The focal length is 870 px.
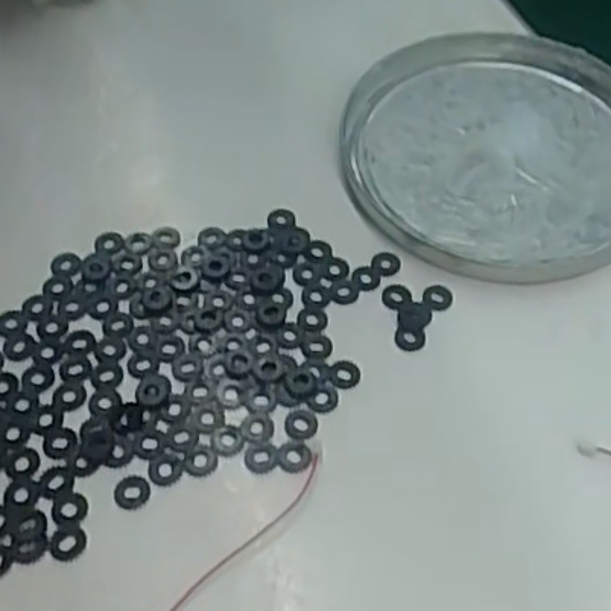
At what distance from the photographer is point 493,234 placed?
0.331m

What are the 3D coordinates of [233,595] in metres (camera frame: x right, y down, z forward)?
(-0.020, 0.081, 0.248)

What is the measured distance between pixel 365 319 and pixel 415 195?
0.213 ft

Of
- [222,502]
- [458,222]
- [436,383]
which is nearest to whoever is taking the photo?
[222,502]

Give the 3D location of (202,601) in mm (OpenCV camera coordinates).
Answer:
(-28, 82, 246)

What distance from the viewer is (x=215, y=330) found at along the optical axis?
0.301 meters

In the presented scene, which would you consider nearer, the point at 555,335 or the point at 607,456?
the point at 607,456

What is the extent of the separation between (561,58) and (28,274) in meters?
0.244

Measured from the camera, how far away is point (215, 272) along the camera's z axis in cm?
31.3

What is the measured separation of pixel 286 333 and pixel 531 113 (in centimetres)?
15.7

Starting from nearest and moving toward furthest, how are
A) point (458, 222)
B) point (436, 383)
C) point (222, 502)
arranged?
point (222, 502), point (436, 383), point (458, 222)

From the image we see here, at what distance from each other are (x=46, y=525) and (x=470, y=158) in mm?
212

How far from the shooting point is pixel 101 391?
28.8 centimetres

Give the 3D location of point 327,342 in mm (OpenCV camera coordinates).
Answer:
(8, 13, 300)

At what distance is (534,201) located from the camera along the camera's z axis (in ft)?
1.116

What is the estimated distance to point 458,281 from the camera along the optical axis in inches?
12.40

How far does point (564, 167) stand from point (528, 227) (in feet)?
0.123

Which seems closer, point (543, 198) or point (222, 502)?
point (222, 502)

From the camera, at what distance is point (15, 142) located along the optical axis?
1.181 ft

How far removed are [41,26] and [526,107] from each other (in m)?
0.222

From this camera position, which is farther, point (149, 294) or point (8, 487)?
point (149, 294)

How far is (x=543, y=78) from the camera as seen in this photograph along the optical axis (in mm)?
382

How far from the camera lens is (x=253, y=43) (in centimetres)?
43.3
